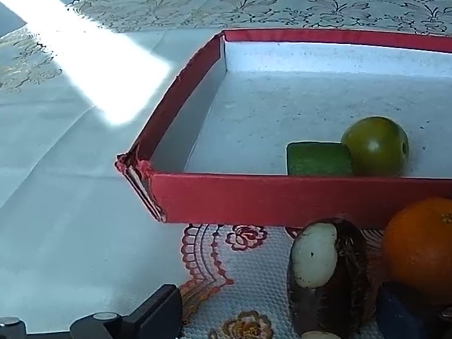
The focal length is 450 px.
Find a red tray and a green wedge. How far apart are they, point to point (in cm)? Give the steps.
Red tray: pixel (403, 202), depth ≈ 17.6 cm
Green wedge: pixel (320, 160), depth ≈ 18.7 cm
Gap in the image plane ≈ 3.7 cm
Depth gap = 18.7 - 17.6 = 1.1 cm
Total distance = √(gap in the image plane² + depth gap²) = √(3.7² + 1.1²) = 3.9 cm
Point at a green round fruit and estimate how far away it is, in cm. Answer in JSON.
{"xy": [373, 145], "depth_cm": 20.9}
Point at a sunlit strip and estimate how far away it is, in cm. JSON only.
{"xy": [59, 41], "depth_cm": 45.4}
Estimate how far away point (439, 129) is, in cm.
26.8
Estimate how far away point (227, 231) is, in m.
0.198
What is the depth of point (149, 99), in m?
0.315
